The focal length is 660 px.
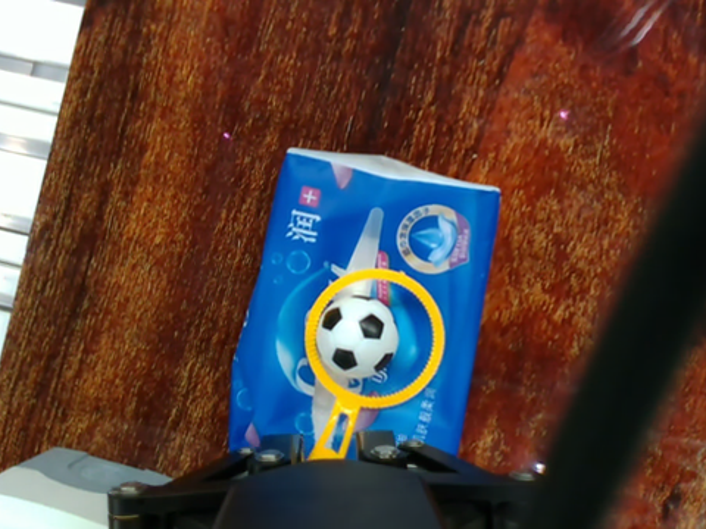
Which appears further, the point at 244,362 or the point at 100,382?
the point at 100,382

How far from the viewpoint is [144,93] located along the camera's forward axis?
1.095 ft

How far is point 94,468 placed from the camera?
1.031 feet

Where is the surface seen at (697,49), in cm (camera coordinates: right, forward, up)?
(16.5, 32.6, 10.3)

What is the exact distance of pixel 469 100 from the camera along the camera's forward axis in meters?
0.329

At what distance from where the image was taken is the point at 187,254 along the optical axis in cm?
33.2

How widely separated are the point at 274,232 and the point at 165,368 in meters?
0.100

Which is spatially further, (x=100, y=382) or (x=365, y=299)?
(x=100, y=382)

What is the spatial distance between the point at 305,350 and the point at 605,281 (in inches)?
5.93

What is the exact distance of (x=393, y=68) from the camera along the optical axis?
0.330 metres

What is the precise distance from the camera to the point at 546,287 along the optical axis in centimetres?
32.6

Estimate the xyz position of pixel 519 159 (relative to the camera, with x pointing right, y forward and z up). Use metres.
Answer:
(0.081, 0.327, 0.051)

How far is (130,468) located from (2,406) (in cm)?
7.3

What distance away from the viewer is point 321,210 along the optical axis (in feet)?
0.927

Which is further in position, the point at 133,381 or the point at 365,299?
the point at 133,381

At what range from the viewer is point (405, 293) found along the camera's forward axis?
290 mm

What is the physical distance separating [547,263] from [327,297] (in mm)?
115

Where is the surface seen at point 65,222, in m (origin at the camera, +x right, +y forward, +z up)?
(-0.146, 0.334, 0.021)

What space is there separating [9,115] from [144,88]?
7.2cm

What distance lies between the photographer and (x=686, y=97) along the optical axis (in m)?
0.326
